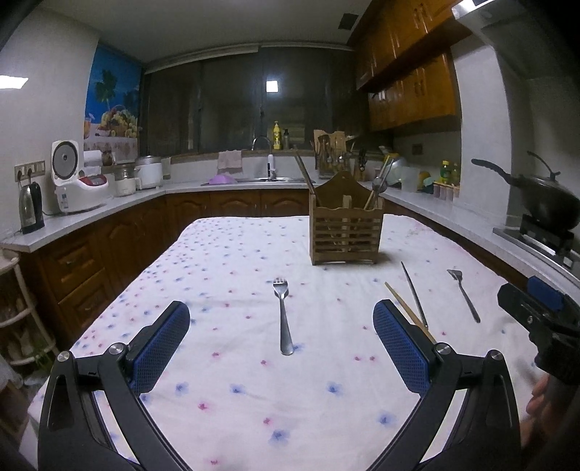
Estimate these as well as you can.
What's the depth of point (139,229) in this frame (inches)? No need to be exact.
46 inches
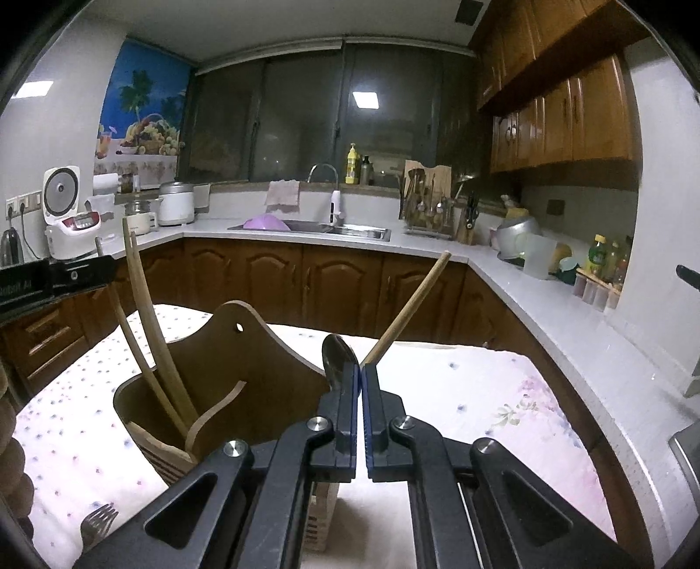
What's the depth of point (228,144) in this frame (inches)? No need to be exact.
66 inches
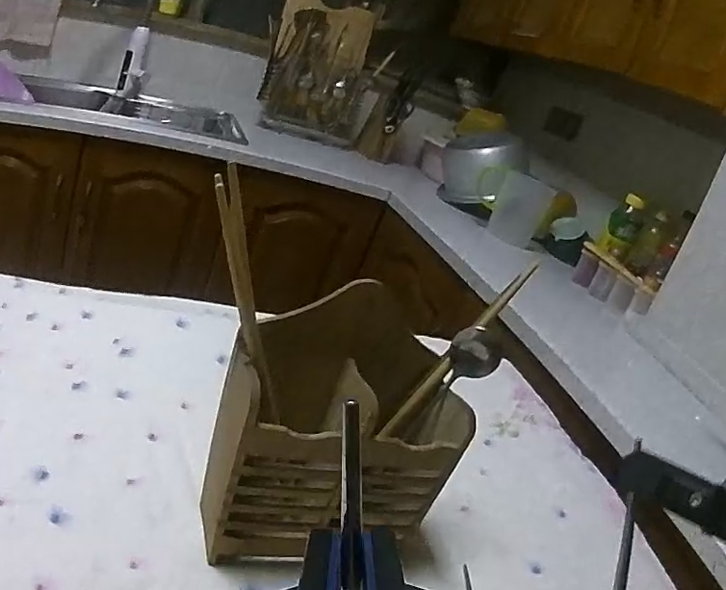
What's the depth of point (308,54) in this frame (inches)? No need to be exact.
62 inches
